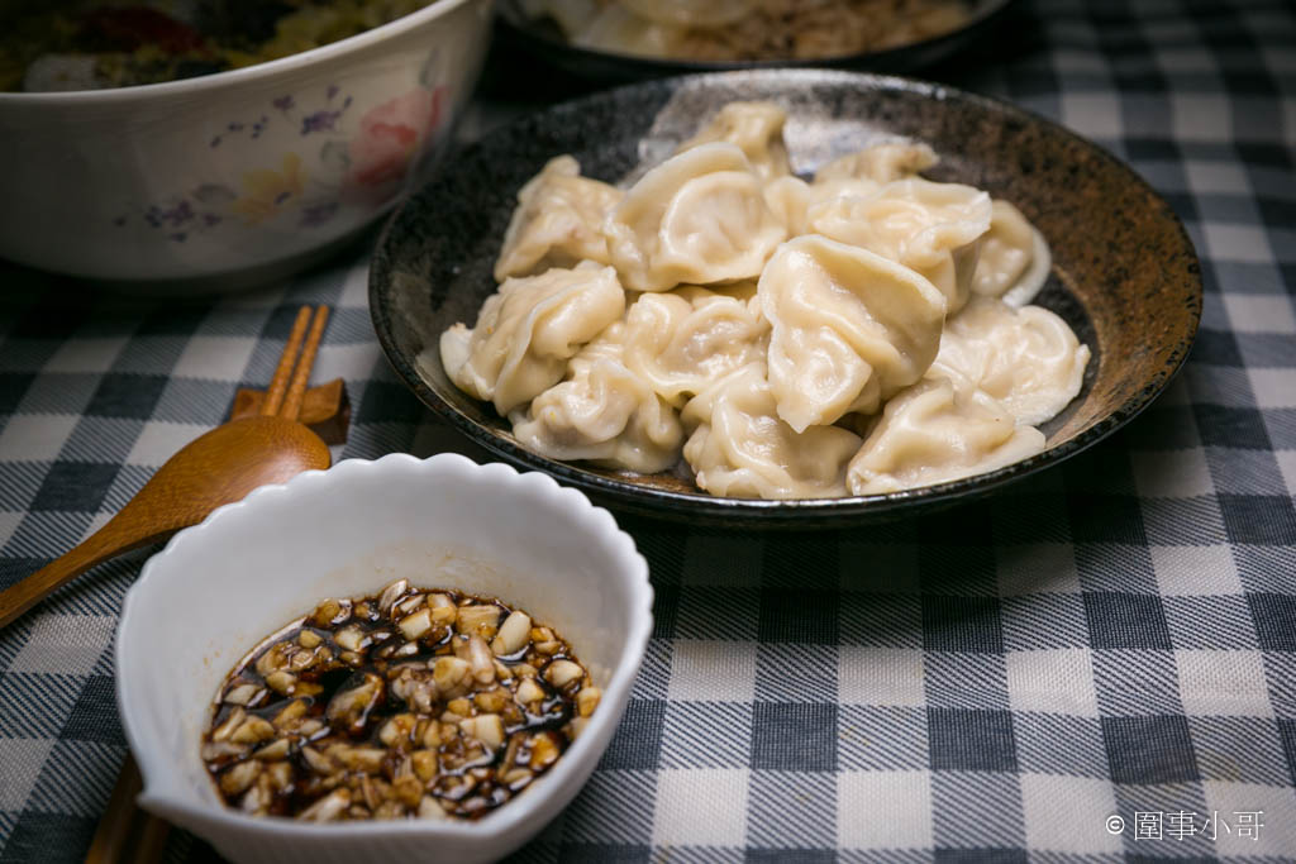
A string stretched from the dipping sauce at [396, 711] to the pile of dumplings at [771, 320] would measure 13.8 centimetres.
The true length of the pile of dumplings at [771, 320], not its pixel size, is 16.6 centimetres.
The actual length of the dipping sauce at [396, 711] is close to 8.2 centimetres.
